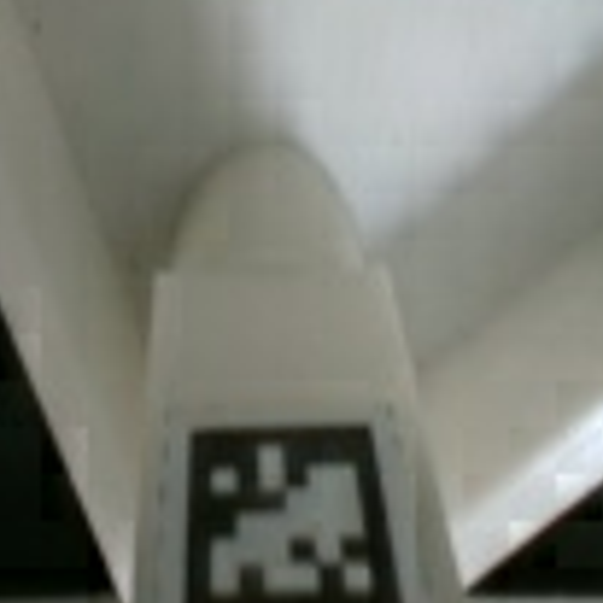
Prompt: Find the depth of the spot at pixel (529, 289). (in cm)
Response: 15.5 cm.

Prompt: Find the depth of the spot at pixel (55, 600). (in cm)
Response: 16.4 cm.

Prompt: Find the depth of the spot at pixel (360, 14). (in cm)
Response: 14.3 cm.

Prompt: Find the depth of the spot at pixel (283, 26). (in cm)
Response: 14.2 cm.

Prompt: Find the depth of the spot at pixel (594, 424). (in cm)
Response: 13.1 cm.

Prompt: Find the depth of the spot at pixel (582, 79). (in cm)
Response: 14.8 cm.

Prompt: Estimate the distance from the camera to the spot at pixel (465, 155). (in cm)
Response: 14.9 cm.

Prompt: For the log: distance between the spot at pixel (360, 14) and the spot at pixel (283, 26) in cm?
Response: 1.2 cm.

